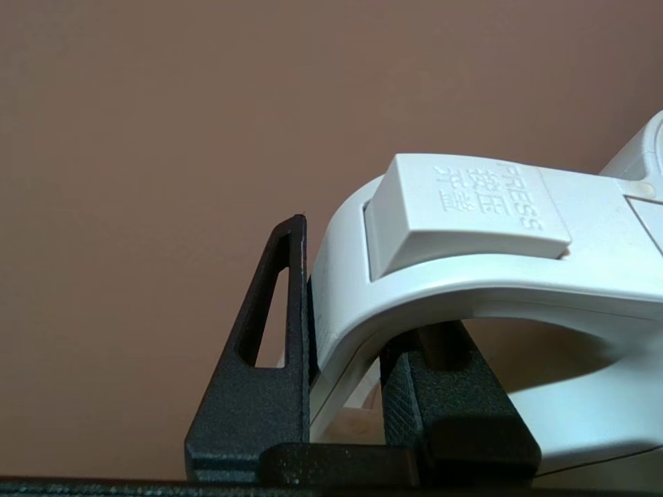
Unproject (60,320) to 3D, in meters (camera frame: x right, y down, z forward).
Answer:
(-0.224, 0.060, 0.356)

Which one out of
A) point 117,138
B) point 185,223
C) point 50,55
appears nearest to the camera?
point 50,55

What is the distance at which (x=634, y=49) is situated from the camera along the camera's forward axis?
45.4cm

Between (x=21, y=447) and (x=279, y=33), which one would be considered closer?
(x=279, y=33)

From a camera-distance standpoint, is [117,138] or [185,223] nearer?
[117,138]

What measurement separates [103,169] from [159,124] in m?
0.052

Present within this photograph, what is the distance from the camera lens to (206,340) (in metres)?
0.425

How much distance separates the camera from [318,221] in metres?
0.406

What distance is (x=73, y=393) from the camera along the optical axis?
395 mm

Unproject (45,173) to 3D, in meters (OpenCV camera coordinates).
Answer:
(-0.199, -0.052, 0.299)

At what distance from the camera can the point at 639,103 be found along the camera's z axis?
0.493 m

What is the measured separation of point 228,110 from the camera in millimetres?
330

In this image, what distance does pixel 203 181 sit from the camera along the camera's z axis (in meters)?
0.348

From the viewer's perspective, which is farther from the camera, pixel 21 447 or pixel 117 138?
pixel 21 447

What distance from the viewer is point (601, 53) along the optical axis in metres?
0.441

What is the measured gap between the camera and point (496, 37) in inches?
15.30

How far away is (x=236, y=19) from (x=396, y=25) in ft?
0.406

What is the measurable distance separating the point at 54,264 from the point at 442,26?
1.169 feet

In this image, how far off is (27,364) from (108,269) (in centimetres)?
11.4

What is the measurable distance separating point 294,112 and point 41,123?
0.581 feet

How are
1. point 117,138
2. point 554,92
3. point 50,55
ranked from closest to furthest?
1. point 50,55
2. point 117,138
3. point 554,92

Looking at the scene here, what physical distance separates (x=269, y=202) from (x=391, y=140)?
12.0cm

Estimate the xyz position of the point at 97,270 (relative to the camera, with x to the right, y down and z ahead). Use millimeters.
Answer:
(-188, 17, 348)
